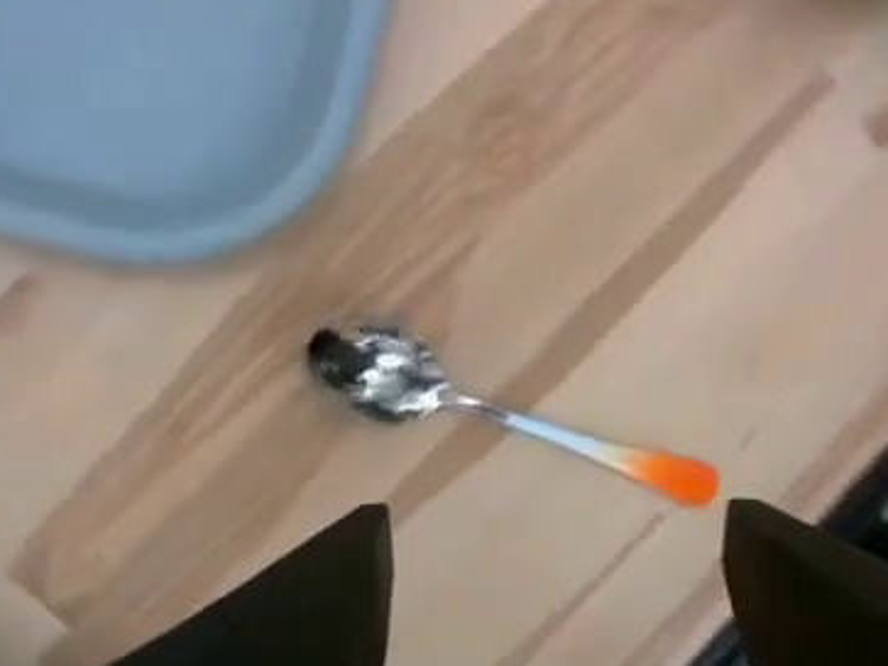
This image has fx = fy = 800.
Q: Are the gripper and the spoon seen at (502, 415) aligned to within 2.4 centimetres? True or false?
A: false
Q: What is the forward (approach-axis) distance from the jaw tips to the spoon seen at (502, 415)? Reply in plain English.
A: Estimated 18.0 centimetres.
